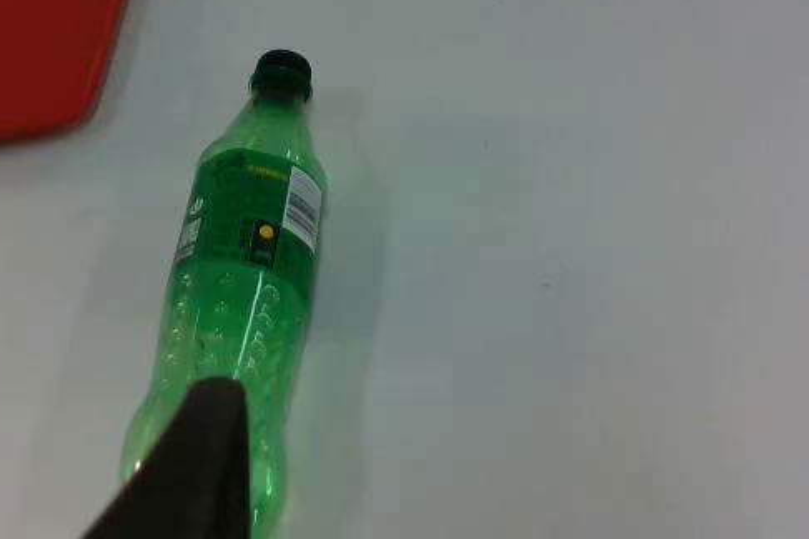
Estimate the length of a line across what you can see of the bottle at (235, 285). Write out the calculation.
Physical size ≈ 5.9 cm
Edges: (172, 268), (310, 305)
Size in the image = √((310 − 172)² + (305 − 268)²) = 143 px
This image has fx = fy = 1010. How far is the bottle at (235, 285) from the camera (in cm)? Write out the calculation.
Depth = focal length × physical size / size in the image = 1010 × 5.9 / 143 = 41.7 cm
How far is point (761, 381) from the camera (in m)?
0.423
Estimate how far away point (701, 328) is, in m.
0.440
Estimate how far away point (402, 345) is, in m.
0.445
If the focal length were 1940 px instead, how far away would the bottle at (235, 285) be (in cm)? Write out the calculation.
Depth = focal length × physical size / size in the image = 1940 × 5.9 / 143 = 80.0 cm
